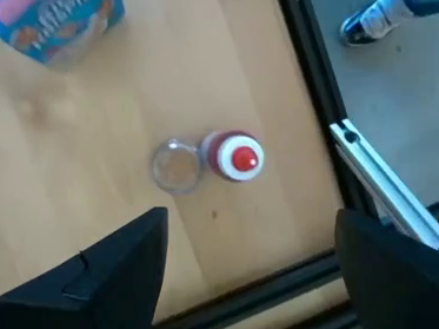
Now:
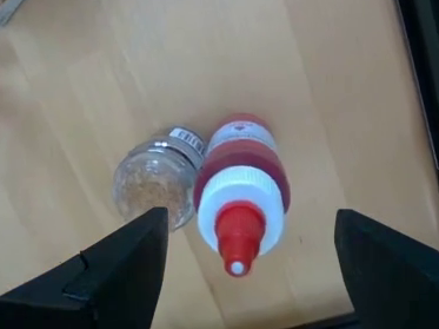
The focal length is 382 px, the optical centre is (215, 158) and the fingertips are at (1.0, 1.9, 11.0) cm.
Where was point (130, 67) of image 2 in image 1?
[145, 100]
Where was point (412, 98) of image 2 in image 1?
[313, 122]
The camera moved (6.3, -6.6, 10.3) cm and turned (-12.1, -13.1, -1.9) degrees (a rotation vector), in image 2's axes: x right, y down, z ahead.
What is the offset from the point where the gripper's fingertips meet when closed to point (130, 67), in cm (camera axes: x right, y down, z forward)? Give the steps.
In image 1: (145, 100)
Lens distortion: small
With the camera's turn undone = (145, 100) rotated by (12.1, 13.1, 1.9) degrees = (235, 14)
Parallax in x = 235 − 130 = 105 px
Pixels from centre = 235 − 215 = 20 px
Depth = (focal length × move right − pixels from centre × move ahead) / parallax = (382 × 6.3 − 20 × 10.3) / 105 = (2406.6 − 206) / 105 = 2200.6 / 105 = 21.0 cm
Right of the camera = (x − centre x) × depth / focal length = (130 − 215) × 21.0 / 382 = -4.7 cm
Down from the camera = (y − centre y) × depth / focal length = (67 − 158) × 21.0 / 382 = -5.0 cm
Offset = (right, down, depth) − fingertips = (-4.7, -5.0, 21.0) − (1.0, 1.9, 11.0) = (-5.7, -6.9, 10.0) cm
Would closing now pinch that exact spot? no
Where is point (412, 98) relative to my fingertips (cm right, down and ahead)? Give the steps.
In image 1: (313, 122)
Lens distortion: small
With the camera's turn undone = (313, 122) rotated by (12.1, 13.1, 1.9) degrees = (424, 35)
Parallax in y = 35 − 98 = -63 px
Pixels from centre = 35 − 158 = -123 px
Depth = (focal length × move down − pixels from centre × move ahead) / parallax = (382 × (-6.6) − (-123) × 10.3) / (-63) = (-2521.2 − (-1266.9)) / (-63) = -1254.3 / (-63) = 19.9 cm
Right of the camera = (x − centre x) × depth / focal length = (412 − 215) × 19.9 / 382 = 10.3 cm
Down from the camera = (y − centre y) × depth / focal length = (98 − 158) × 19.9 / 382 = -3.1 cm
Offset = (right, down, depth) − fingertips = (10.3, -3.1, 19.9) − (1.0, 1.9, 11.0) = (9.3, -5.0, 8.9) cm
Would closing now pinch that exact spot? no
